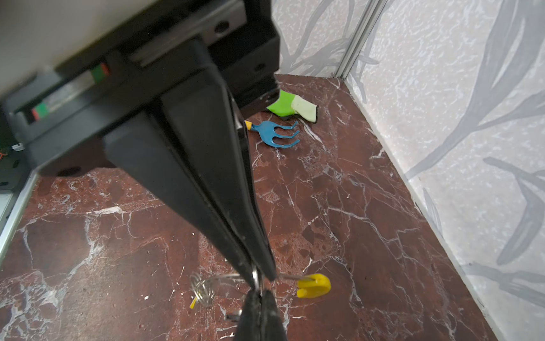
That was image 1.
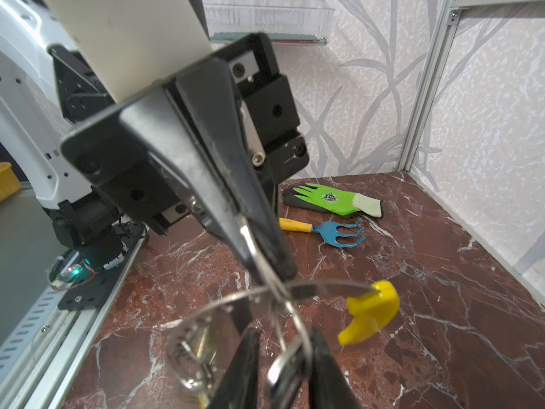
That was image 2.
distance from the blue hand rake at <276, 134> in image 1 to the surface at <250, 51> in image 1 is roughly 40.6 cm
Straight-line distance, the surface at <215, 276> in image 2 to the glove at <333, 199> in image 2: 32.3 cm.
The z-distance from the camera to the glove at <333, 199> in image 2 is 57.1 cm.
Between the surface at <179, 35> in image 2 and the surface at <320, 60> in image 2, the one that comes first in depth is the surface at <179, 35> in image 2.
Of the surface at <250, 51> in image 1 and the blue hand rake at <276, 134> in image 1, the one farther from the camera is the blue hand rake at <276, 134> in image 1.
